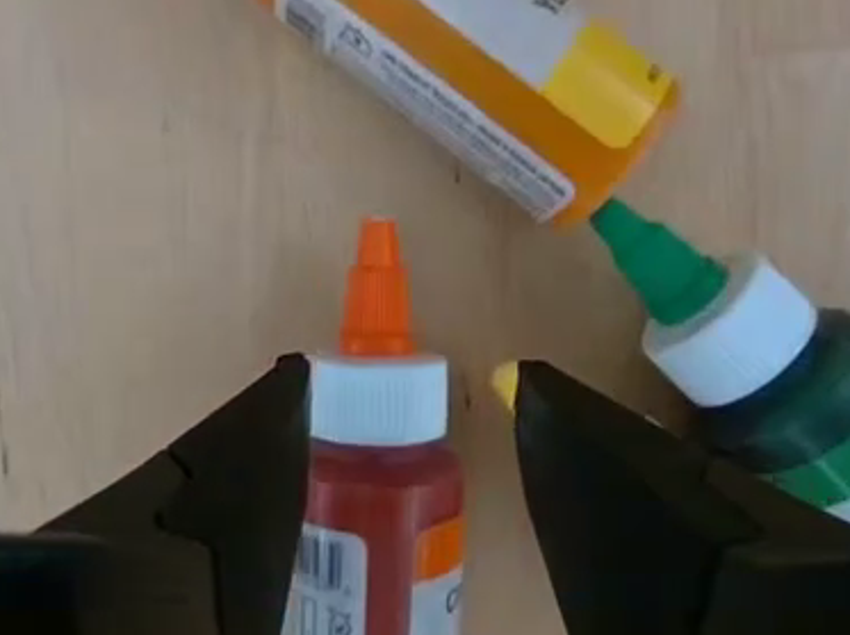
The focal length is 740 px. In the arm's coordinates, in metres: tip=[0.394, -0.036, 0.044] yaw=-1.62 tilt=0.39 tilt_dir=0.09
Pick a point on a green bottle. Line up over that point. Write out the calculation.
Green bottle: pixel (814, 403)
Spot straight below the gripper: (407, 377)
Gap right in the picture: about 0.068 m
Gap up in the picture: about -0.005 m
Picture right, in the arm's axes = (cos(yaw), sin(yaw)) = (cos(-1.62), sin(-1.62)) = (-0.049, -0.999)
Picture up, in the arm's axes = (-sin(yaw), cos(yaw)) = (0.999, -0.049)
Move = gap right * picture right + gap up * picture up = 0.068 * (-0.049, -0.999) + (-0.005) * (0.999, -0.049) = (-0.008, -0.068) m
Goal = tip + move = (0.394, -0.036) + (-0.008, -0.068) = (0.386, -0.104) m
Distance to move = sqrt((-0.008)^2 + (-0.068)^2) = 0.068 m
Lined up before the move (within 0.02 m)? 0.068 >= 0.02, so no
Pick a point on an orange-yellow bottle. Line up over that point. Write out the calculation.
Orange-yellow bottle: pixel (454, 28)
Spot straight below the gripper: (407, 377)
Gap right in the picture: about 0.008 m
Gap up in the picture: about 0.058 m
Picture right, in the arm's axes = (cos(yaw), sin(yaw)) = (cos(-1.62), sin(-1.62)) = (-0.049, -0.999)
Picture up, in the arm's axes = (-sin(yaw), cos(yaw)) = (0.999, -0.049)
Move = gap right * picture right + gap up * picture up = 0.008 * (-0.049, -0.999) + 0.058 * (0.999, -0.049) = (0.058, -0.011) m
Goal = tip + move = (0.394, -0.036) + (0.058, -0.011) = (0.452, -0.047) m
Distance to move = sqrt(0.058^2 + (-0.011)^2) = 0.059 m
Lined up before the move (within 0.02 m)? 0.059 >= 0.02, so no
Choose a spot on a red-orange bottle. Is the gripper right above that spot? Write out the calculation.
Red-orange bottle: pixel (379, 508)
Spot straight below the gripper: (407, 377)
Gap right in the picture: about -0.005 m
Gap up in the picture: about -0.021 m
Picture right, in the arm's axes = (cos(yaw), sin(yaw)) = (cos(-1.62), sin(-1.62)) = (-0.049, -0.999)
Picture up, in the arm's axes = (-sin(yaw), cos(yaw)) = (0.999, -0.049)
Move = gap right * picture right + gap up * picture up = -0.005 * (-0.049, -0.999) + (-0.021) * (0.999, -0.049) = (-0.021, 0.006) m
Goal = tip + move = (0.394, -0.036) + (-0.021, 0.006) = (0.373, -0.030) m
Distance to move = sqrt((-0.021)^2 + 0.006^2) = 0.022 m
Lined up (within 0.02 m)? 0.022 >= 0.02, so no
